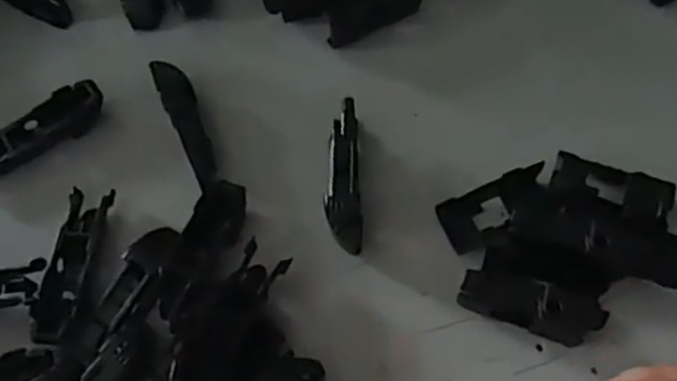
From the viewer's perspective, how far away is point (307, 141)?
347mm

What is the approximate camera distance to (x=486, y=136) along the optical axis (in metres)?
0.34

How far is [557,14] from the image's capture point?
372 mm

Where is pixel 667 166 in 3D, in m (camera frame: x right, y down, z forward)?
(0.153, -0.011, 0.330)

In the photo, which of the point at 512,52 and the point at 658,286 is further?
the point at 512,52

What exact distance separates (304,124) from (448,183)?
77 mm

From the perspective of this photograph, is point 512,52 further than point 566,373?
Yes

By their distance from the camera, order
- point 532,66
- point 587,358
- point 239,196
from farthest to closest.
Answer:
point 532,66
point 239,196
point 587,358

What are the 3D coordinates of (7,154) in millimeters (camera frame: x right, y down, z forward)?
(-157, -17, 340)

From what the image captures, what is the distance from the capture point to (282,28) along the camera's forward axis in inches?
14.99

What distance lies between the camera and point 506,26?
0.37 meters

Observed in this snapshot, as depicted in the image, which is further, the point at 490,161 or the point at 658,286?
the point at 490,161

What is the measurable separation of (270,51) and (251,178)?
7.7 cm

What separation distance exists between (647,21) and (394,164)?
0.512 ft

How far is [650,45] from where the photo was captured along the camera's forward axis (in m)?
0.36

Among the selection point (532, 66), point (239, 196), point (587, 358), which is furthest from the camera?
point (532, 66)

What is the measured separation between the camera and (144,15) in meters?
0.38

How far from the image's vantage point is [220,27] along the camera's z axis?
38.1cm

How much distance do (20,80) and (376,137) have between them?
191 millimetres

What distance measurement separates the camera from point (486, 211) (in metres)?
0.33

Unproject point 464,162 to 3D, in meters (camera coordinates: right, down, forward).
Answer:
(0.060, -0.013, 0.335)

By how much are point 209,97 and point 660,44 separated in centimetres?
23.1

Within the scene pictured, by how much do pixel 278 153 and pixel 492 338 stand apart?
0.13m
